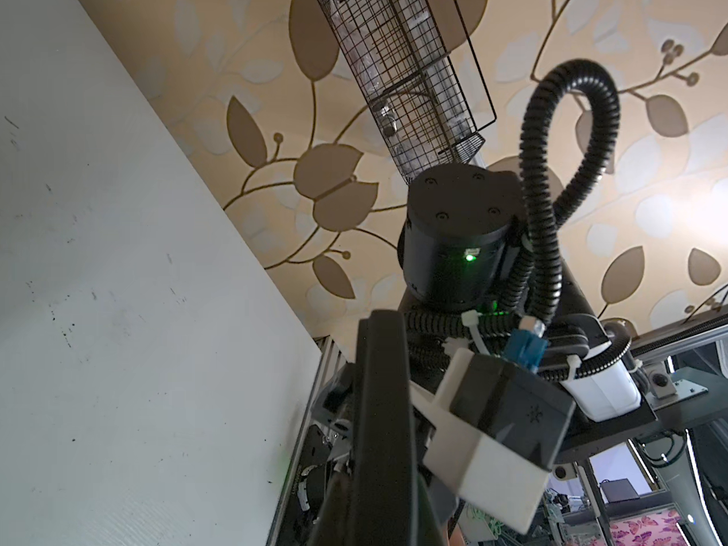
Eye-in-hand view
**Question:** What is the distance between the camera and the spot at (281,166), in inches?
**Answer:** 27.1 inches.

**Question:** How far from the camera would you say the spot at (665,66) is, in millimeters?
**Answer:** 554 millimeters.

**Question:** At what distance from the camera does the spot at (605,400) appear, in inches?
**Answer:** 14.3 inches.

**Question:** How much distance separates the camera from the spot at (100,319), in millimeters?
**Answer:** 402 millimeters.

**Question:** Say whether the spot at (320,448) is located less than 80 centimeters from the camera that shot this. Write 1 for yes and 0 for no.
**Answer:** 1

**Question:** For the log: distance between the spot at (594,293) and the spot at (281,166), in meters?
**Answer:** 0.627 meters.

